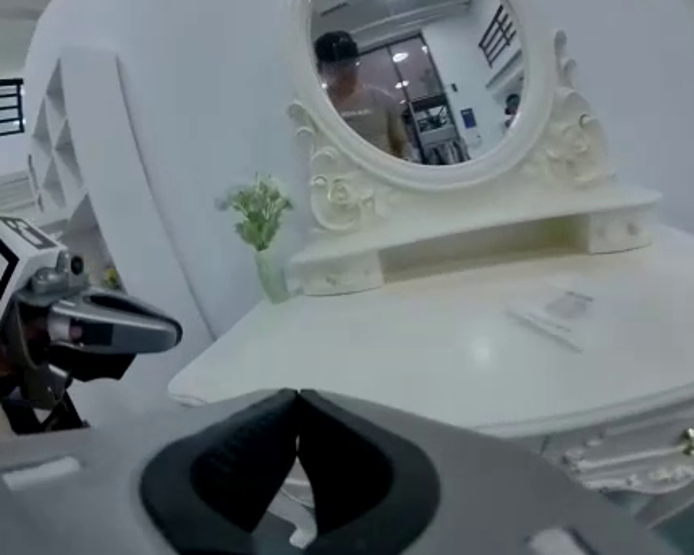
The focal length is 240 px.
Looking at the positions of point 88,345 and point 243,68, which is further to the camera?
point 243,68

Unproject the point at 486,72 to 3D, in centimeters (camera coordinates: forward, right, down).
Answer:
(42.4, 33.2, -44.5)

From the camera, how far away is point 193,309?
3.016 ft

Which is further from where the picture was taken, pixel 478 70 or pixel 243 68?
pixel 243 68

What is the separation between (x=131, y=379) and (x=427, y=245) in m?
1.005

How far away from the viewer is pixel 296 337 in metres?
0.396

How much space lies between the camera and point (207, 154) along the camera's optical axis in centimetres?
64.5

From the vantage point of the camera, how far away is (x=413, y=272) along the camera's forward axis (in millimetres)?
513

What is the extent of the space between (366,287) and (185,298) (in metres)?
0.820

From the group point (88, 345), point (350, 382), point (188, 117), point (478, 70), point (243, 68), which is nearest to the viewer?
point (88, 345)

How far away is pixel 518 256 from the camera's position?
1.466ft

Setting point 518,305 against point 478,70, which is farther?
point 478,70

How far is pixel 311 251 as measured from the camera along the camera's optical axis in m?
0.536

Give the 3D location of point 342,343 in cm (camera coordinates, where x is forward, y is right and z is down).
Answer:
(35.1, -0.6, 9.6)

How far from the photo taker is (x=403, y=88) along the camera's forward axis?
0.476 m

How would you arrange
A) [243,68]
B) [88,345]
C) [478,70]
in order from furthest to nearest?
[243,68]
[478,70]
[88,345]

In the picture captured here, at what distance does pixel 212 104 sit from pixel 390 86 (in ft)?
1.716

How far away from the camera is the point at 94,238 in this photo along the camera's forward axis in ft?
3.137

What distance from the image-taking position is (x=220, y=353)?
0.394m

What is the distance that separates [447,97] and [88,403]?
1313mm

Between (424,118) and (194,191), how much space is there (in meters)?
0.744

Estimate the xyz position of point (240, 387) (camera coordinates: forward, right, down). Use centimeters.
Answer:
(30.2, -14.3, 15.6)

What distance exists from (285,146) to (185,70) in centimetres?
49.0
